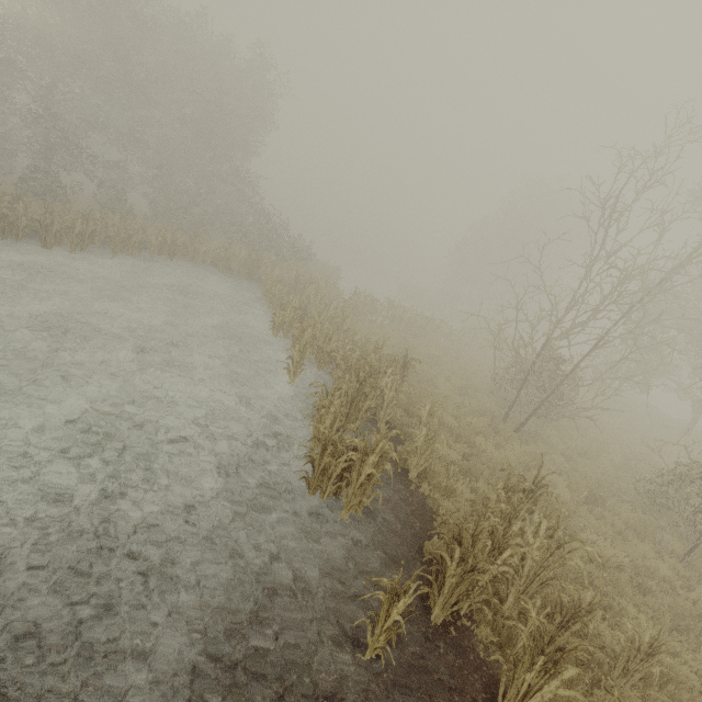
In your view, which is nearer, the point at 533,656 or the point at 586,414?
the point at 533,656

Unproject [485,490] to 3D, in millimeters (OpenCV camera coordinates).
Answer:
(2956, 3077, 7723)

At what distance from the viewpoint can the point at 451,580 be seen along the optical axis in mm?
4520

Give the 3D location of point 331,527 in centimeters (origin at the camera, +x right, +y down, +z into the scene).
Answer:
(-33, 306, 610)

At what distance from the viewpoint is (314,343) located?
1372 cm

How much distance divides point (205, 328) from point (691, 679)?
46.5ft

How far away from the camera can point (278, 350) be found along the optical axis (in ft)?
43.3

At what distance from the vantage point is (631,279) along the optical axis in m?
10.2

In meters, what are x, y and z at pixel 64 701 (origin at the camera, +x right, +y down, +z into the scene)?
(-2.61, 3.19, 3.20)

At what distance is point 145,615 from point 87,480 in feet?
8.03

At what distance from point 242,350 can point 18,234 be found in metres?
11.0

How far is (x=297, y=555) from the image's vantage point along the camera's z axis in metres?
5.37

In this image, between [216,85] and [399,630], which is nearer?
[399,630]

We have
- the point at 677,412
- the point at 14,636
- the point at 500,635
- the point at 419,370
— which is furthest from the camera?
the point at 677,412

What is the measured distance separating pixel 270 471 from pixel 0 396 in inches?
202

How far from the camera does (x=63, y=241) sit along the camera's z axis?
16672 mm

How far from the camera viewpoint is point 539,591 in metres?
5.57

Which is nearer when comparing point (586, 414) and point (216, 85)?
point (586, 414)

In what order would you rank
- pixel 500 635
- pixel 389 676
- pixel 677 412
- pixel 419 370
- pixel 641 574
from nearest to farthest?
pixel 389 676 → pixel 500 635 → pixel 641 574 → pixel 419 370 → pixel 677 412

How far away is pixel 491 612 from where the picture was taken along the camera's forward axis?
17.6ft

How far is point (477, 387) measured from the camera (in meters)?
16.0

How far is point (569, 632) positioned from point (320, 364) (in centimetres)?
943

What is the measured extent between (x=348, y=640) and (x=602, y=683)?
352 centimetres
